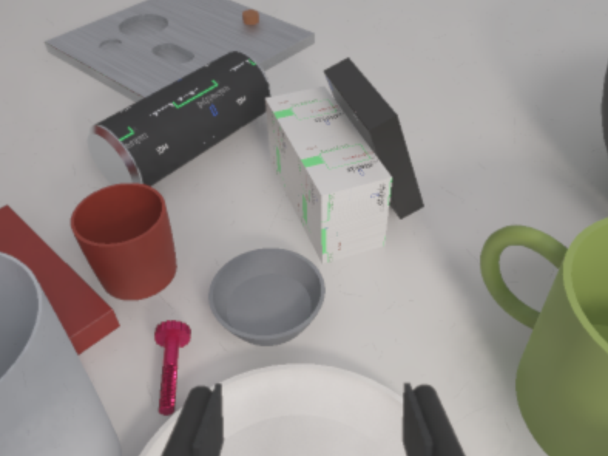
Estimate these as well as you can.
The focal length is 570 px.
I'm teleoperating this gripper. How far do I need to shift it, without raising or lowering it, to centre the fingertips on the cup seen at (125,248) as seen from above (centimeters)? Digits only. 18.5
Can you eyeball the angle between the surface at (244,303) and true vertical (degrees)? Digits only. 90
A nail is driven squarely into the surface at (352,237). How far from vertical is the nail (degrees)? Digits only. 90
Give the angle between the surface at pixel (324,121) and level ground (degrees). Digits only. 0
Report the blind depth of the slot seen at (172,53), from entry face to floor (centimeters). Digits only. 0.6
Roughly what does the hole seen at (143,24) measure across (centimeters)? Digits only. 4.8
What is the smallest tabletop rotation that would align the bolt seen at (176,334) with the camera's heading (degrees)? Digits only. 4
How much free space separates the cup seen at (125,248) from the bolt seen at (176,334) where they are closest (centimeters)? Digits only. 3.2
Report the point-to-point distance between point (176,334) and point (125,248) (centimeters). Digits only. 5.3
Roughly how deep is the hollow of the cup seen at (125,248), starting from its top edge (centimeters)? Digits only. 4.6
